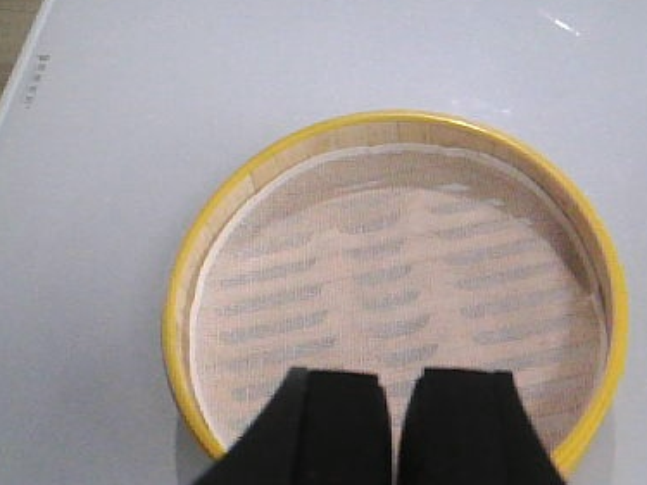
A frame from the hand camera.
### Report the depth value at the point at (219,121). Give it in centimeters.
54.6 cm

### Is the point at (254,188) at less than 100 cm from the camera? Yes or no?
Yes

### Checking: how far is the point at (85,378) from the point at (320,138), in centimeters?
18.0 cm

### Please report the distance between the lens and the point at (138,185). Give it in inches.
20.8 in

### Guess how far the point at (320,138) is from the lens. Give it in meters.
0.464 m

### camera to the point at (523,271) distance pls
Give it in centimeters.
44.0 cm

